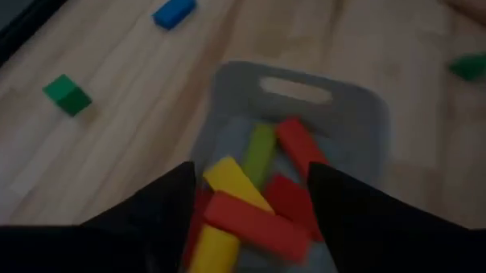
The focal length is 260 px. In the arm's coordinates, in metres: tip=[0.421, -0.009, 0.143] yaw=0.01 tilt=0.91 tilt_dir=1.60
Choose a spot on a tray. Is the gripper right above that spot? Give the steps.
Tray: at (373, 121)
Going straight down, the gripper lands at: (248, 225)
Offset right in the picture ≈ 0.097 m
Offset up in the picture ≈ 0.067 m
Picture right, in the arm's axes = (cos(yaw), sin(yaw)) = (cos(0.01), sin(0.01)) = (1.000, 0.010)
Picture up, in the arm's axes = (-sin(yaw), cos(yaw)) = (-0.010, 1.000)
Move = offset right × picture right + offset up × picture up = 0.097 × (1.000, 0.010) + 0.067 × (-0.010, 1.000) = (0.096, 0.068) m
Target = tip + move = (0.421, -0.009) + (0.096, 0.068) = (0.517, 0.059) m
Length of the move = √(0.096² + 0.068²) = 0.118 m
Lined up (within 0.02 m)? 0.118 ≥ 0.02, so no
